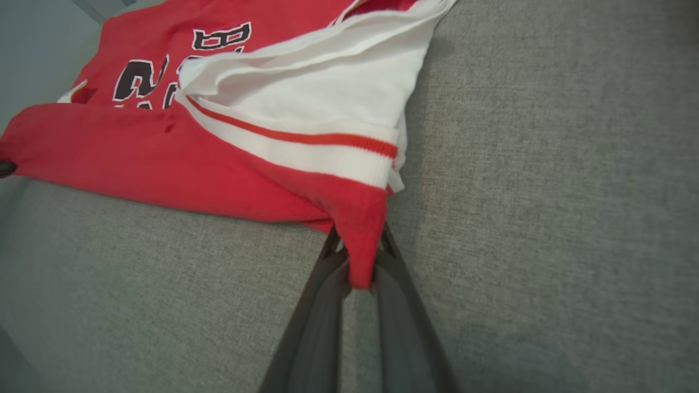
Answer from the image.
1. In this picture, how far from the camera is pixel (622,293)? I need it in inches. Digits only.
3.2
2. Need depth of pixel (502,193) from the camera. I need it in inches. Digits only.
4.0
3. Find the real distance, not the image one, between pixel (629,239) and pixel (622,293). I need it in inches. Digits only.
0.7
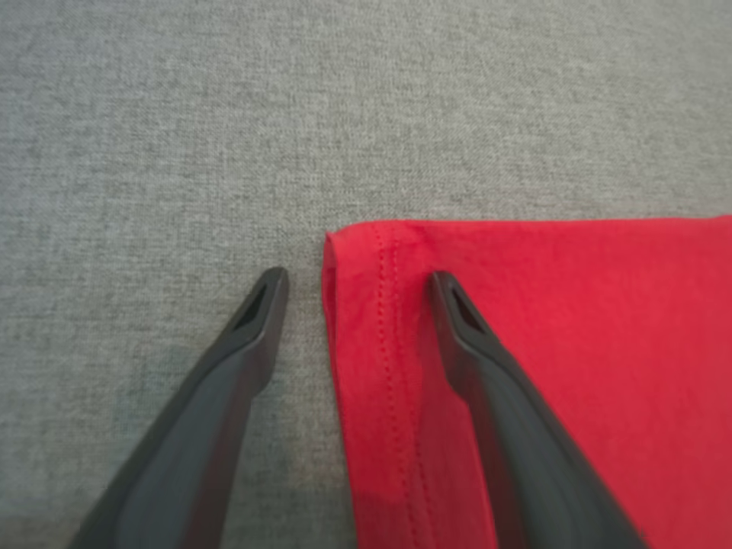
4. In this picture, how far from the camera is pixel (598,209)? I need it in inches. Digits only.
4.7
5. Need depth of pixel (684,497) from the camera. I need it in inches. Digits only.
4.0
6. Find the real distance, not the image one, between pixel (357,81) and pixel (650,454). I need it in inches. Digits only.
5.3
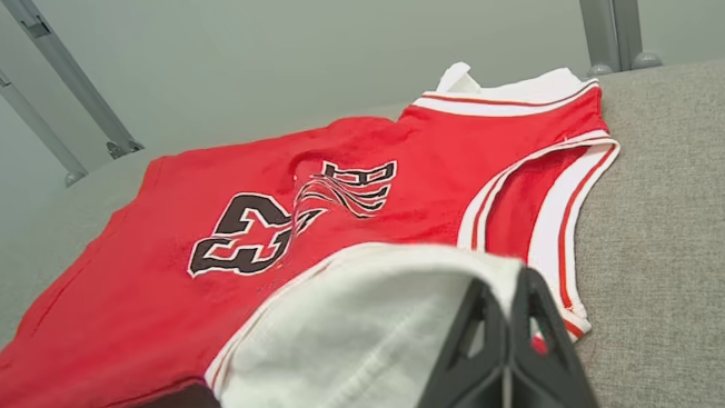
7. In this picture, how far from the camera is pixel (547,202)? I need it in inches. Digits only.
11.2
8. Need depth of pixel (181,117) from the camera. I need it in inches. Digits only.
44.8
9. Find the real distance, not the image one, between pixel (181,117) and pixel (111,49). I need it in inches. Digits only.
6.1
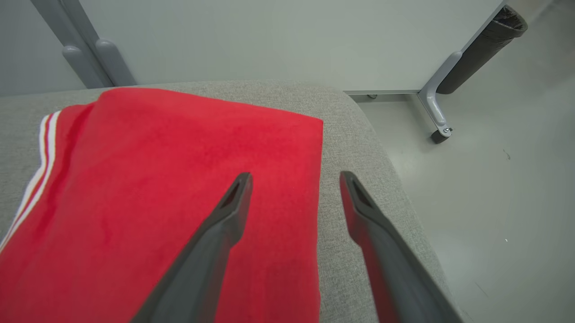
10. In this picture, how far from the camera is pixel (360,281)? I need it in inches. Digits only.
6.9
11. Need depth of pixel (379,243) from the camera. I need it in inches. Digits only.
2.8
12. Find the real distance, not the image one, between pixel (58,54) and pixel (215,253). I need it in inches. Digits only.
24.7
